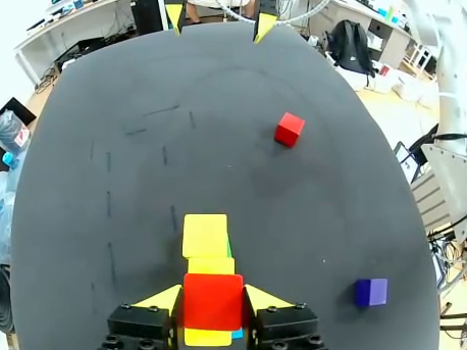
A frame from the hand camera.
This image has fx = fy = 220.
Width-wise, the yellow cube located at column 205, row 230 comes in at 3.0 centimetres.
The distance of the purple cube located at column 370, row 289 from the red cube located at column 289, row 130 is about 21.7 centimetres.
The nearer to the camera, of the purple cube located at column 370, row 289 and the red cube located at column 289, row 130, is the purple cube.
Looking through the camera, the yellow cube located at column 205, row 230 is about 14.8 centimetres away.
